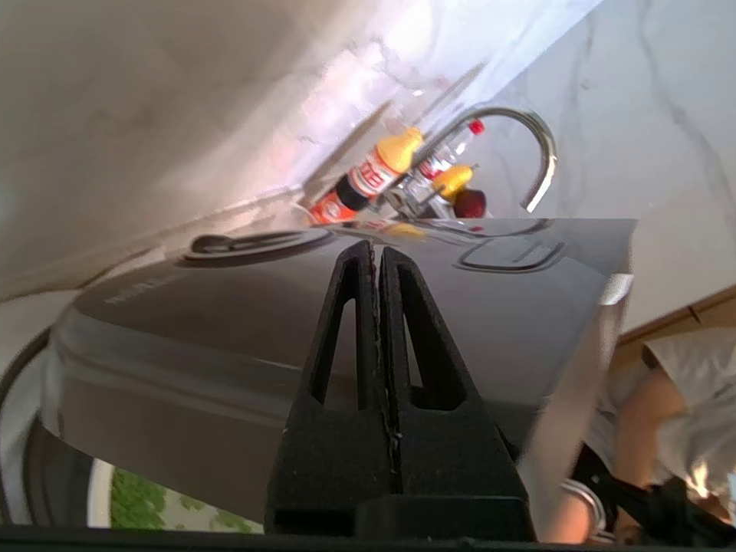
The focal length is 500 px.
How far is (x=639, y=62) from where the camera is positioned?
2.679 feet

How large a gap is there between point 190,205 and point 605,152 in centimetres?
70.8

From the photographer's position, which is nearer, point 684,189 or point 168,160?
point 168,160

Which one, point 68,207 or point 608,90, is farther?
point 608,90

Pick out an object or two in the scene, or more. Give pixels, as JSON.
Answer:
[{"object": "person", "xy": [697, 430]}]

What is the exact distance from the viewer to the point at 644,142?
0.859 metres

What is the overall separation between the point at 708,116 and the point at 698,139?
1.38 inches

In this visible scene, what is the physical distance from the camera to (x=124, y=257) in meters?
0.458

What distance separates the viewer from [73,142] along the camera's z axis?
30.0 cm

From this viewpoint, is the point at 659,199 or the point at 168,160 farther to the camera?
the point at 659,199

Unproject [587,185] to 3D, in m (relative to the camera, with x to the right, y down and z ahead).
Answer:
(0.380, -0.158, 0.916)

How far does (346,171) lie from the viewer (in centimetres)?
79.3

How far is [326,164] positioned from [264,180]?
0.159 metres

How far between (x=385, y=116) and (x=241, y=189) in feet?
0.918

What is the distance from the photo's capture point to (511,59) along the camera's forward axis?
0.827 meters

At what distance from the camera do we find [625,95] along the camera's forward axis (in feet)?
2.757

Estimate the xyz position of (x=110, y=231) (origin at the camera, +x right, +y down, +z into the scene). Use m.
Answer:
(-0.220, -0.038, 0.411)

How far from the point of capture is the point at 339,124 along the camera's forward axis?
0.643m
